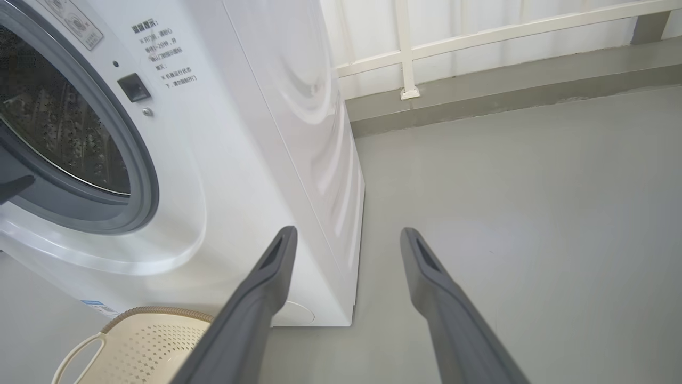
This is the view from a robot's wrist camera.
From where the picture was taken, the spot at pixel (x=163, y=104) is about 23.1 centimeters away.
The spot at pixel (x=577, y=250) is at a depth of 45.3 centimeters.
Between the spot at pixel (x=536, y=298) and the spot at pixel (x=497, y=252), the one more in the foreground is the spot at pixel (x=536, y=298).
Between the spot at pixel (x=153, y=162) and the spot at pixel (x=385, y=343), the more distant from the lens is the spot at pixel (x=385, y=343).
